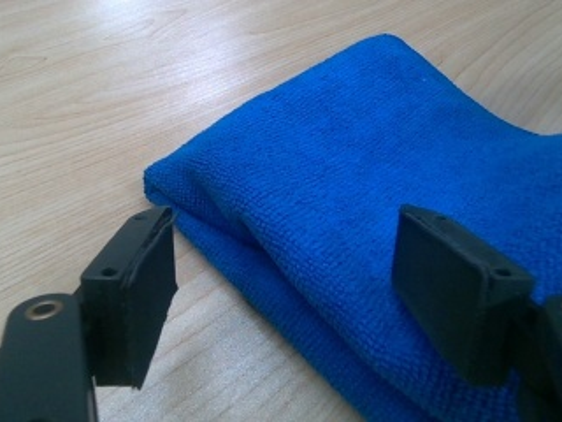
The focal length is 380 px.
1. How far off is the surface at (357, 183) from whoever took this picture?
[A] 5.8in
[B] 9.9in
A
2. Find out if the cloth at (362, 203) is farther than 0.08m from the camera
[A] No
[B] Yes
B
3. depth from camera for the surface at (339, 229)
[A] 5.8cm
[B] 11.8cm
B
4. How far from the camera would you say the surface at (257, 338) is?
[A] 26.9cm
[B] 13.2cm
B
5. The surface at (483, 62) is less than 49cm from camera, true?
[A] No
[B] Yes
B
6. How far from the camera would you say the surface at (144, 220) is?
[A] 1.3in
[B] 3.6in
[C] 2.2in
B
